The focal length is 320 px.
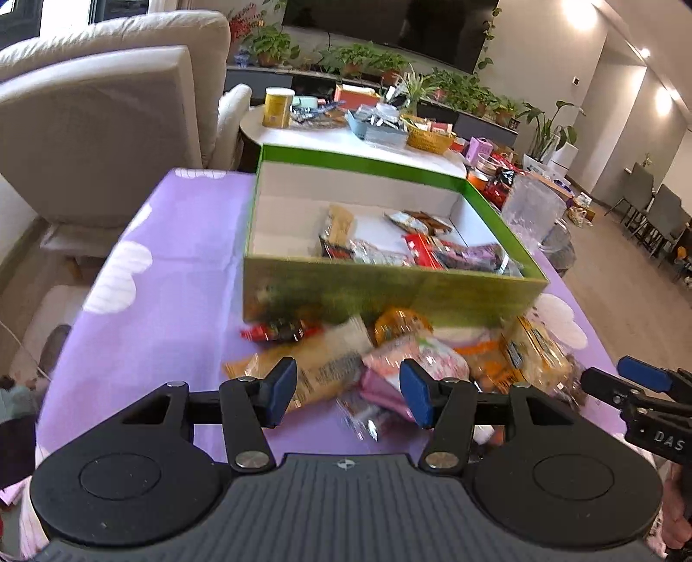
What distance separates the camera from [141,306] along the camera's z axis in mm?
226

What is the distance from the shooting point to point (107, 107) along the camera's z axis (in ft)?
1.15

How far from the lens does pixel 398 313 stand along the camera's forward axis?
0.26m

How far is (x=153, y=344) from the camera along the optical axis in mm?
207

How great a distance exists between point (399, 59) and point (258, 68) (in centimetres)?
102.4

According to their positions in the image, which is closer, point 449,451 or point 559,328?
point 449,451

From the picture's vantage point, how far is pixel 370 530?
1.65 inches

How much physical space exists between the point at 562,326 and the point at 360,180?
311 millimetres

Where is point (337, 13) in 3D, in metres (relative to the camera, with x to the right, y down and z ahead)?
(-0.055, -1.959, 1.654)

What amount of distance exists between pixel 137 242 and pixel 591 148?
4.39 metres

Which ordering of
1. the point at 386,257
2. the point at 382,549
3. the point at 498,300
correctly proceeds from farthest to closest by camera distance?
the point at 386,257 > the point at 498,300 > the point at 382,549

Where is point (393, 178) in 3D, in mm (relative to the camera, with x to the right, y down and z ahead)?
(61, -144, 393)

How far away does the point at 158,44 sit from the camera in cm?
35.1

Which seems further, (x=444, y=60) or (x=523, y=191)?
(x=444, y=60)

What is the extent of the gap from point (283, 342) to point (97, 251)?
0.80m

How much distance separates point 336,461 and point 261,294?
0.583ft

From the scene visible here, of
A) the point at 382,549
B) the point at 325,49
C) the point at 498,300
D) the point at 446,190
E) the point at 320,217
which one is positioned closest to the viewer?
the point at 382,549

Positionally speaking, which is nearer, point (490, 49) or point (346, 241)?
point (346, 241)

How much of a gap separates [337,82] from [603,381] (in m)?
2.35

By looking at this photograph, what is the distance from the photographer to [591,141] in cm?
272.1

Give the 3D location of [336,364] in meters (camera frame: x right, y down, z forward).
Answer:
(-0.006, 0.051, 0.225)

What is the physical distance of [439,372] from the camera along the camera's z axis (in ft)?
0.67

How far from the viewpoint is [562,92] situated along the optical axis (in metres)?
2.18
